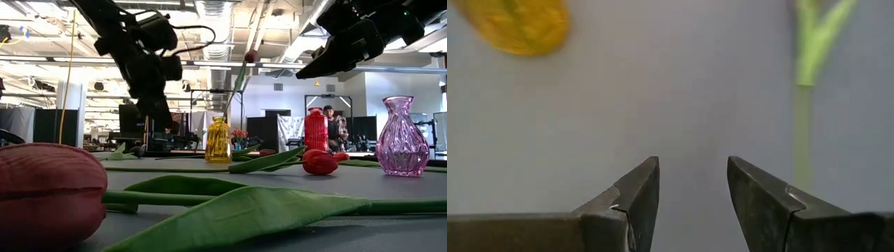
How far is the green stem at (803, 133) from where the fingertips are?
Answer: about 15.5 cm
